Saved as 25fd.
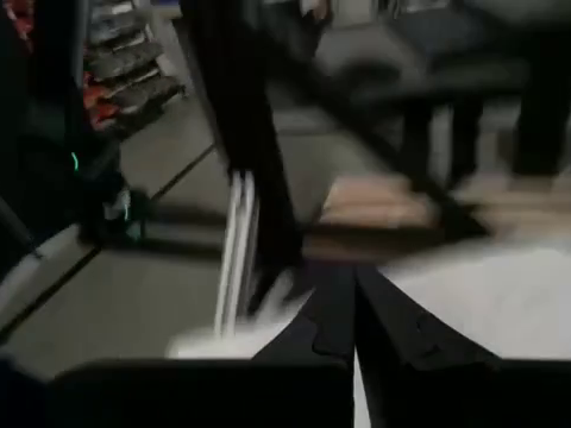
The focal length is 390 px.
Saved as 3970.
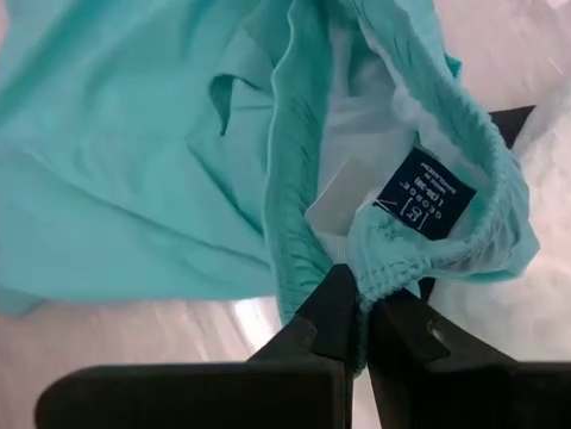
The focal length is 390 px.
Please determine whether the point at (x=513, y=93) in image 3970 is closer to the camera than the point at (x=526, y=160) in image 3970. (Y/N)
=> N
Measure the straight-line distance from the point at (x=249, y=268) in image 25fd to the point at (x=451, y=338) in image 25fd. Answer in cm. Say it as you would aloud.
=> twenty-six centimetres
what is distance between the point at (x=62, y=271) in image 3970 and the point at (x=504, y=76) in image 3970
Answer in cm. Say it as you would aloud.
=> thirty-seven centimetres
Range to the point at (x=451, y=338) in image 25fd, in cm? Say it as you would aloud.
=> six centimetres
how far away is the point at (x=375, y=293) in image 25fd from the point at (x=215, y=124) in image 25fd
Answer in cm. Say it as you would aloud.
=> twenty-five centimetres
